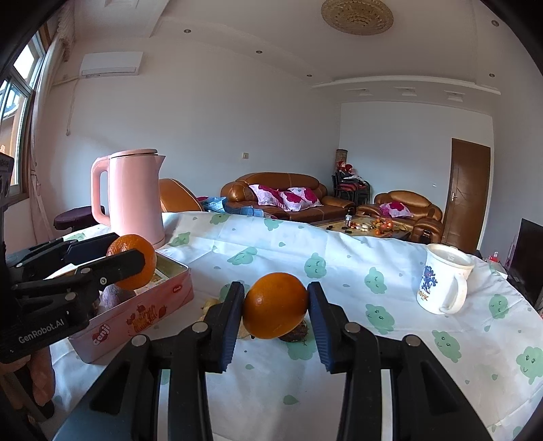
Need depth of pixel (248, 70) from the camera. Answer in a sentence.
It's about 248.3 centimeters away.
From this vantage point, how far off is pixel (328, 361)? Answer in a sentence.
It's roughly 6.7 centimeters from the lens.
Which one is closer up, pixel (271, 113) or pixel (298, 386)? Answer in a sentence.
That's pixel (298, 386).
